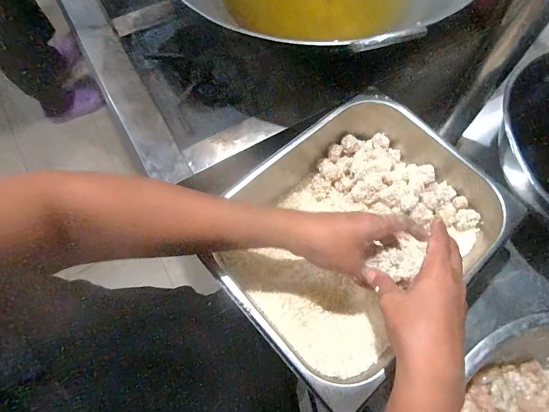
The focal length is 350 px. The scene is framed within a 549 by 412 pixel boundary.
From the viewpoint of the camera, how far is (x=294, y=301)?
394 mm

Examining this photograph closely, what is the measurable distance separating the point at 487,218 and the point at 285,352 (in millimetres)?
297

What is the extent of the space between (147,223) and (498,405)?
0.385 meters

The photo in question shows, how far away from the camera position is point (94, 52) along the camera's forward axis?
0.676 m

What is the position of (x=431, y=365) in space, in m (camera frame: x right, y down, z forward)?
(0.116, 0.118, 0.248)

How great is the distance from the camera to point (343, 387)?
0.329 metres

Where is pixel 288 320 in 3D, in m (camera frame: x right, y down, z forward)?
(0.016, 0.124, 0.377)

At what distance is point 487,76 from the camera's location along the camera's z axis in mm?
411

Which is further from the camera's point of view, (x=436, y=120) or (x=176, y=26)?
(x=176, y=26)

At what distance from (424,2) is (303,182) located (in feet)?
1.246

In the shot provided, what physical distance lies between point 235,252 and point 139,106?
365 mm

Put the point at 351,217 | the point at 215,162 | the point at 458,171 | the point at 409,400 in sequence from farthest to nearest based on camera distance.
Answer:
the point at 215,162, the point at 458,171, the point at 351,217, the point at 409,400

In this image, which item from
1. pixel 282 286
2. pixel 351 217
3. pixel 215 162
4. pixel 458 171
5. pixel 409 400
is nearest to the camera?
pixel 409 400

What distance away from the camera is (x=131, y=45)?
692 mm

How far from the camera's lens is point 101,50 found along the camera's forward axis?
677mm

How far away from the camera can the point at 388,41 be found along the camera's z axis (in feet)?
1.303

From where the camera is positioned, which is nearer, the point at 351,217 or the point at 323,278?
the point at 351,217

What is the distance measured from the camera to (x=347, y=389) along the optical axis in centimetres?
32.7

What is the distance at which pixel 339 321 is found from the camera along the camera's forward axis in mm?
393

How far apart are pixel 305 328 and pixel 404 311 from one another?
5.24 inches

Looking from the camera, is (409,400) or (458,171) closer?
(409,400)

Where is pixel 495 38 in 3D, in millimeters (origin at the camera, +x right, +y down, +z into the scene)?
(254, -191, 379)

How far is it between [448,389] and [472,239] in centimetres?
24.3
